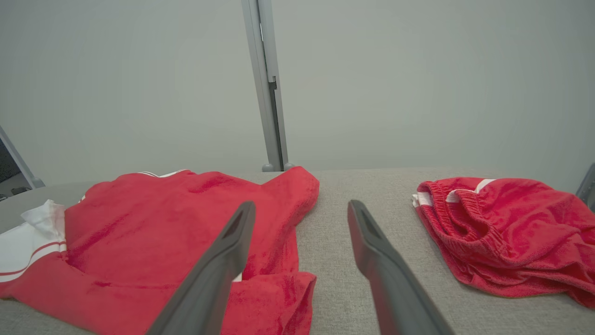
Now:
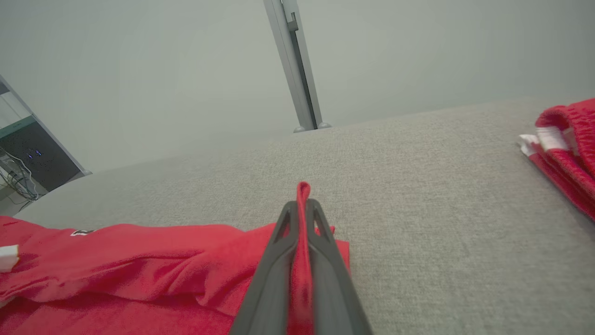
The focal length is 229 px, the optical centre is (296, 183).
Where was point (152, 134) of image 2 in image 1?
[122, 152]
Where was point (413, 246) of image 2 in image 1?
[344, 254]
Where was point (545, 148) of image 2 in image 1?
[420, 204]
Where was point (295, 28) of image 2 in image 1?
[275, 87]
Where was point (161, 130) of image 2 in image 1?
[133, 150]
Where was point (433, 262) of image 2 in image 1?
[353, 262]
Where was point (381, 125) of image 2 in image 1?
[333, 176]
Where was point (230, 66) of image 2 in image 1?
[214, 106]
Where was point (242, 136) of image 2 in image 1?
[214, 165]
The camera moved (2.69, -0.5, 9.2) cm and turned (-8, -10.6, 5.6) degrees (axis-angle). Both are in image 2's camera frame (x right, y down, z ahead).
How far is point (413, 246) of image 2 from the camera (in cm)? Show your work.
Same point in image 1: (344, 254)
Lens distortion: small
With the camera's turn undone = (344, 254) rotated by (8, 10.6, -5.6) degrees = (394, 216)
Parallax in y = 216 - 246 = -30 px
Pixels from centre = 216 - 183 = 33 px
Depth = (focal length · move down - pixels from centre · move ahead) / parallax = (229 · (-0.5) - 33 · 9.2) / (-30) = (-114.5 - 303.6) / (-30) = -418.1 / (-30) = 13.9 cm
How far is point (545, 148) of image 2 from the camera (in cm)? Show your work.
Same point in image 1: (420, 204)
Lens distortion: too large to triangulate
Depth by eye ≈ 14.5 cm
